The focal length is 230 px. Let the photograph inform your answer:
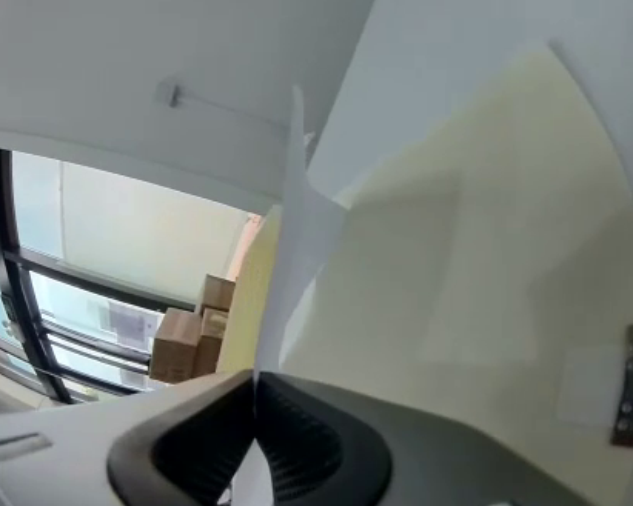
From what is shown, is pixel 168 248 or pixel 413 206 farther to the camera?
pixel 168 248

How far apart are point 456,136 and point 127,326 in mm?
2153

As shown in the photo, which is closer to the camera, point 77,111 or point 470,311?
point 470,311

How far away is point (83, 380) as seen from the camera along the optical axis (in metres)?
1.556

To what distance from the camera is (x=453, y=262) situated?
0.129m

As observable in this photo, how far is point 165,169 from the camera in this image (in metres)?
0.783

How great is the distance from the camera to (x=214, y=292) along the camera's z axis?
108.7cm

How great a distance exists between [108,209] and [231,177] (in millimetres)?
908

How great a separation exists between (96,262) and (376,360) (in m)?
1.834

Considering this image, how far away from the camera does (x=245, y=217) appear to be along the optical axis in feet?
4.288

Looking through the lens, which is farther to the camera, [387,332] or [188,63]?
[188,63]

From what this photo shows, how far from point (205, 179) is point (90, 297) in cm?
146.2

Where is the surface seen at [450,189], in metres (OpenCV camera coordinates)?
(0.086, -0.039, 0.143)

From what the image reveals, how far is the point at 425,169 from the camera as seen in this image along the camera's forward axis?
0.167 metres

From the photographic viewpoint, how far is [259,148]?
86.6 cm

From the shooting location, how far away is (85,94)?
0.535 m

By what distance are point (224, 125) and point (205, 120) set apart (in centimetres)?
7.5

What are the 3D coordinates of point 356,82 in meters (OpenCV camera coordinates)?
(0.076, -0.272, 0.337)

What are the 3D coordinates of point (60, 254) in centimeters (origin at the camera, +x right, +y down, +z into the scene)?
(-179.7, -0.4, 103.5)

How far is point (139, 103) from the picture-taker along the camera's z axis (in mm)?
642

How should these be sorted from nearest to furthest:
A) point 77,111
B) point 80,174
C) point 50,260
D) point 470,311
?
point 470,311 → point 77,111 → point 80,174 → point 50,260

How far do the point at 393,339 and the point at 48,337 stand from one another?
2.910m

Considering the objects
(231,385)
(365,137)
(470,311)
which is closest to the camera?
(231,385)
